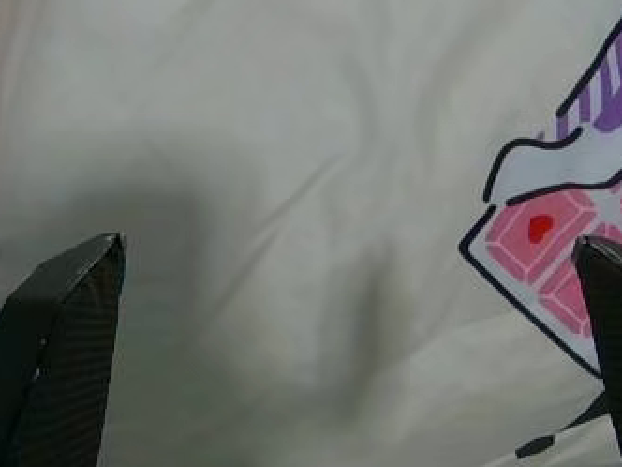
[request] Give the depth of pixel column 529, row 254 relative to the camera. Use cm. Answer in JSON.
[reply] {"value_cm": 25}
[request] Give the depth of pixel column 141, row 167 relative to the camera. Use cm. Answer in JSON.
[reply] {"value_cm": 22}
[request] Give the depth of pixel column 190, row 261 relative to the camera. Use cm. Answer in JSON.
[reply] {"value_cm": 23}
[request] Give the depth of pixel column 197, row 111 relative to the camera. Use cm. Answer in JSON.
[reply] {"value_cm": 21}
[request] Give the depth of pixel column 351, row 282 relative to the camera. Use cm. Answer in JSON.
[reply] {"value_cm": 24}
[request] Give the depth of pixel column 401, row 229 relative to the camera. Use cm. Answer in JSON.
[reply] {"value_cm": 24}
